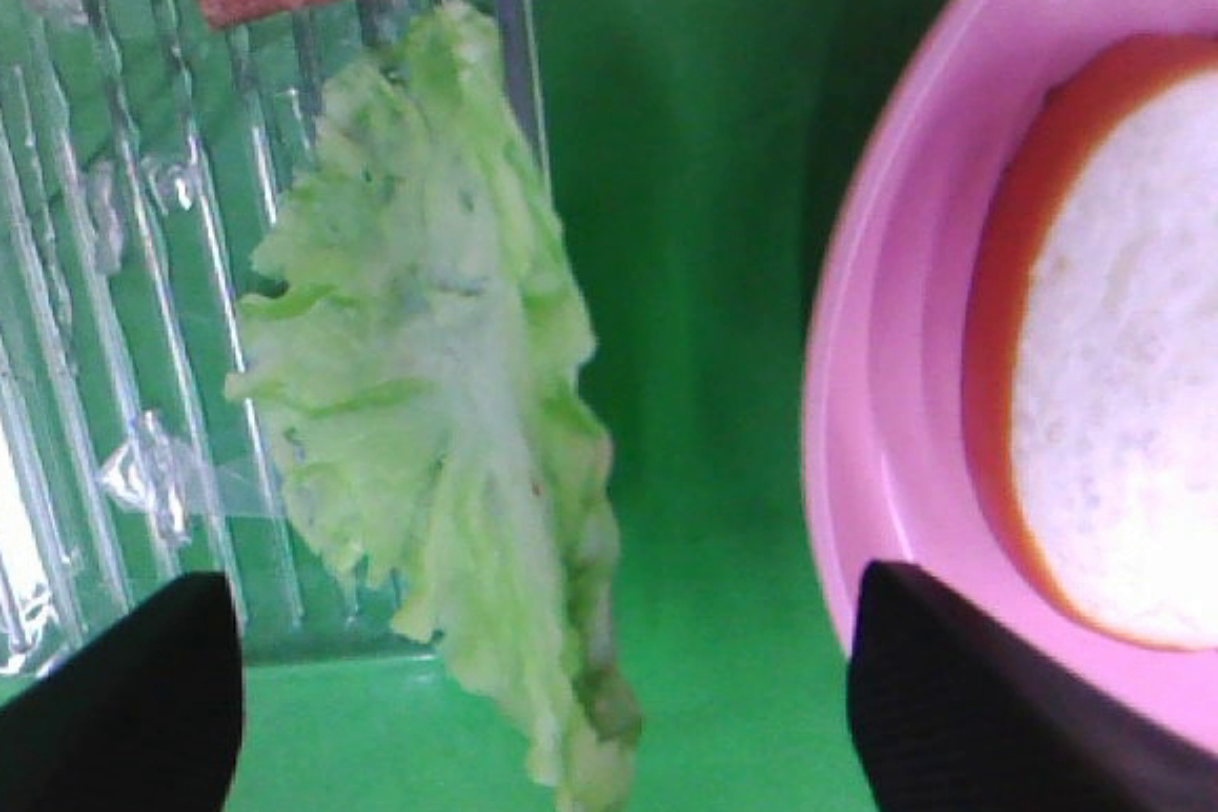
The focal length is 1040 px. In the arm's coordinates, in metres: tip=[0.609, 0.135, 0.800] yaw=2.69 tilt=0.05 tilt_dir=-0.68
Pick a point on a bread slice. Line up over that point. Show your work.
Bread slice: at (1088, 388)
Where the gripper would land: (540, 641)
Error right in the picture ≈ 0.078 m
Error up in the picture ≈ 0.018 m
Picture right, in the arm's axes = (cos(yaw), sin(yaw)) = (cos(2.69), sin(2.69)) = (-0.900, 0.436)
Picture up, in the arm's axes = (-sin(yaw), cos(yaw)) = (-0.436, -0.900)
Move = error right · picture right + error up · picture up = 0.078 · (-0.900, 0.436) + 0.018 · (-0.436, -0.900) = (-0.078, 0.018) m
Goal = tip + move = (0.609, 0.135) + (-0.078, 0.018) = (0.531, 0.153) m
Length of the move = √((-0.078)² + 0.018²) = 0.080 m
Already lined up (within 0.02 m)? 0.080 ≥ 0.02, so no
